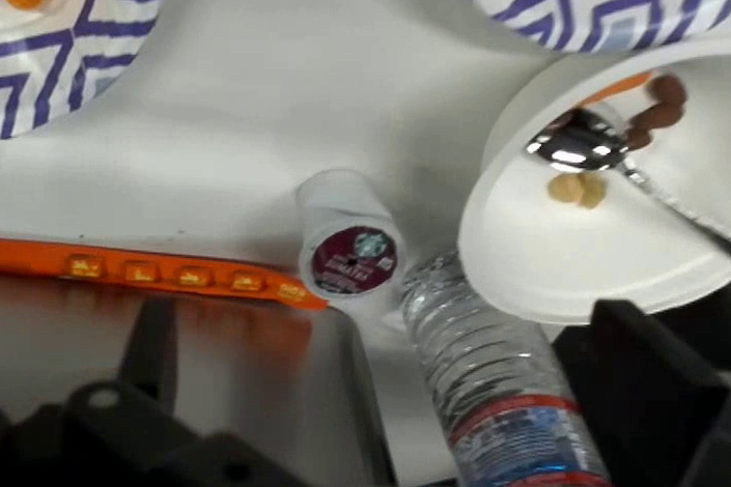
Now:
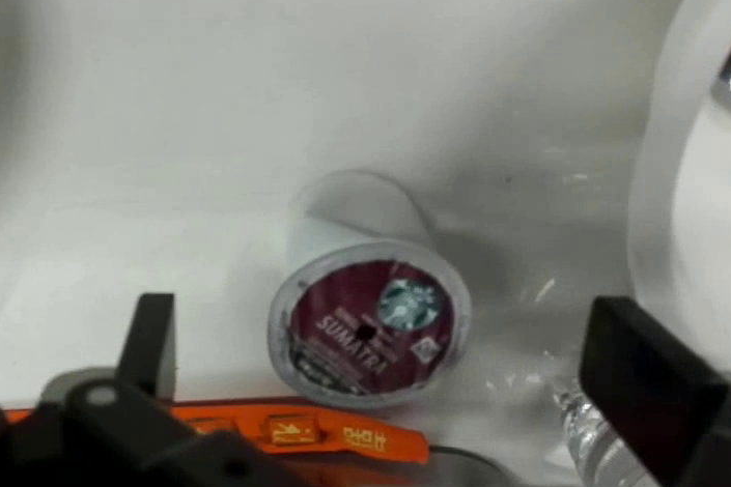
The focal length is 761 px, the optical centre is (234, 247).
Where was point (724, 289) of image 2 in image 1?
[497, 238]
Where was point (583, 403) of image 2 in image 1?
[412, 289]
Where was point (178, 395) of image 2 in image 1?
[171, 250]
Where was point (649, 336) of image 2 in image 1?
on the gripper
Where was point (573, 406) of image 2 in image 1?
[405, 291]
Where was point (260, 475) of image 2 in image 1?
on the gripper
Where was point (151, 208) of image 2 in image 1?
[207, 133]
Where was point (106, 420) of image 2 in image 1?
on the gripper
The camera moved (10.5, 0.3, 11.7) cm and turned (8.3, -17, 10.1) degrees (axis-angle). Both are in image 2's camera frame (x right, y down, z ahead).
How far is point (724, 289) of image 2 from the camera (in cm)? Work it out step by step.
Match in image 1: (497, 238)
Lens distortion: small
With the camera's turn undone = (497, 238) rotated by (-8.3, 17, -10.1) degrees = (793, 280)
Disparity in x = 793 − 724 = 69 px
Pixels from centre = 793 − 234 = 559 px
Depth = (focal length × move right − pixels from centre × move ahead) / disparity = (761 × 10.5 − 559 × 11.7) / 69 = (7990.5 − 6540.3) / 69 = 1450.2 / 69 = 21.0 cm
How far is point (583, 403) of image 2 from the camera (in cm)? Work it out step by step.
Match in image 1: (412, 289)
Lens distortion: small
With the camera's turn undone = (412, 289) rotated by (-8.3, 17, -10.1) degrees = (697, 355)
Disparity in x = 697 − 583 = 114 px
Pixels from centre = 697 − 234 = 463 px
Depth = (focal length × move right − pixels from centre × move ahead) / disparity = (761 × 10.5 − 463 × 11.7) / 114 = (7990.5 − 5417.1) / 114 = 2573.4 / 114 = 22.6 cm
